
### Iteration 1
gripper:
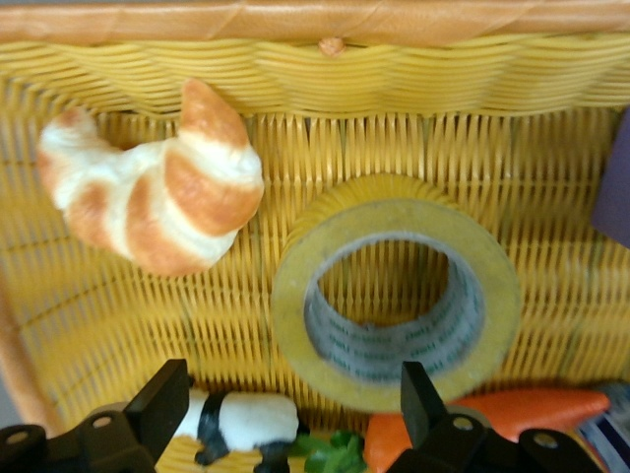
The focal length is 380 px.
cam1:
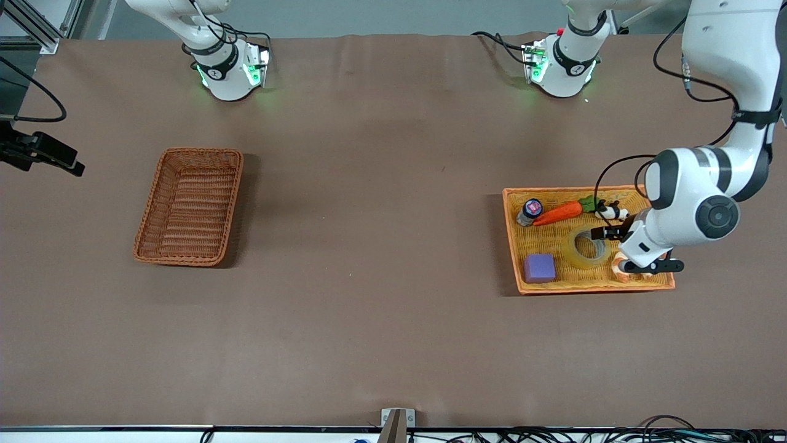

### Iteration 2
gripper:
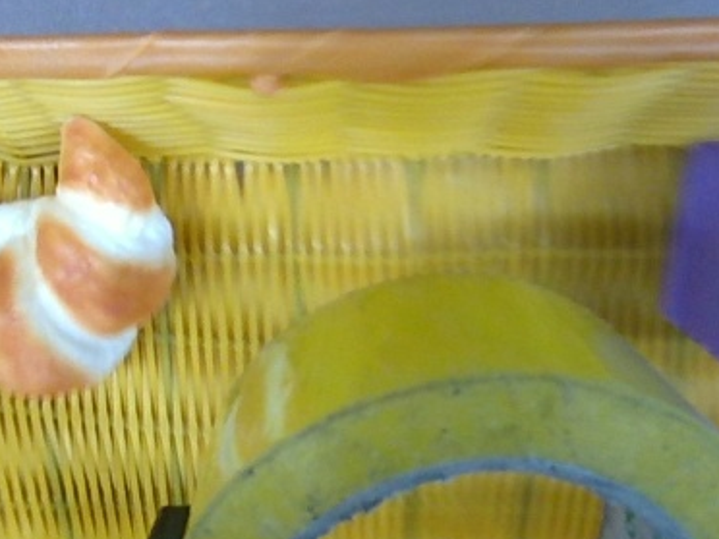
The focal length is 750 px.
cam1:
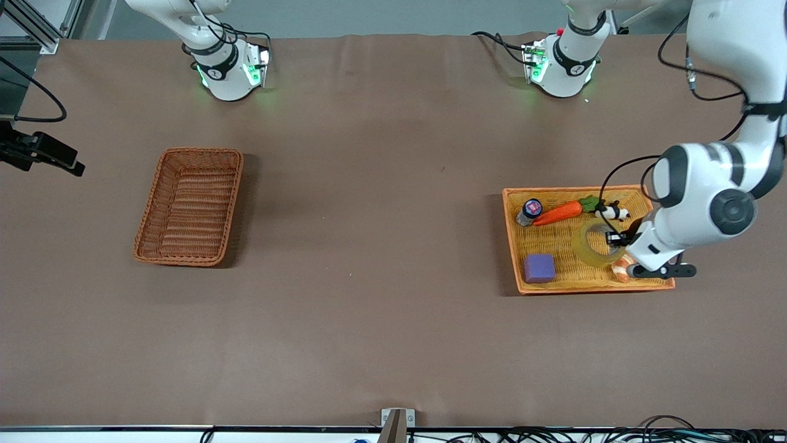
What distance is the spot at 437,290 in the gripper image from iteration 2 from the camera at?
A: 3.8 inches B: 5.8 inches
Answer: B
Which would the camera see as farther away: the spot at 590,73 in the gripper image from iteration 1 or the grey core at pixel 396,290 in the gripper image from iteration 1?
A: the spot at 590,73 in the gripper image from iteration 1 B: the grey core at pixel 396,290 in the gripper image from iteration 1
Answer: B
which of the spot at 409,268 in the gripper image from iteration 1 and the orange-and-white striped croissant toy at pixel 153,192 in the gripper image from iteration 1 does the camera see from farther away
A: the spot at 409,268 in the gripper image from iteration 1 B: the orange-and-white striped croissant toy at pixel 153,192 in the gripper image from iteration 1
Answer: A
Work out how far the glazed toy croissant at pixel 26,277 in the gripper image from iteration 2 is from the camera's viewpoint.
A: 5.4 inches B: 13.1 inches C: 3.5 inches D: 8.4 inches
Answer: D
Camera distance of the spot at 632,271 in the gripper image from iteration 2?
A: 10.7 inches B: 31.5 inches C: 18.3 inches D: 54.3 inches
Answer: A
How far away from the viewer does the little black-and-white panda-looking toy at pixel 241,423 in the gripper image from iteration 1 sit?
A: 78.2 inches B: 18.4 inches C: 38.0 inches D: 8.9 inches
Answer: D
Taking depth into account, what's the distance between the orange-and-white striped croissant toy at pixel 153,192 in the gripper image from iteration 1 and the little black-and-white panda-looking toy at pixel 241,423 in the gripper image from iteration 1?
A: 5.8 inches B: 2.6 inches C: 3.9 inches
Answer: A
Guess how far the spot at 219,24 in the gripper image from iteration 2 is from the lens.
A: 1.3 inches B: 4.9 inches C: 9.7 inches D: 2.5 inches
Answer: C
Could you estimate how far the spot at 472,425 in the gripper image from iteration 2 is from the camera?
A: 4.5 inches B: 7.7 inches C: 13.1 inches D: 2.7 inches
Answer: A
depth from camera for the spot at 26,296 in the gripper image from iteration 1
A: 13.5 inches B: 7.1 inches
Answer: B
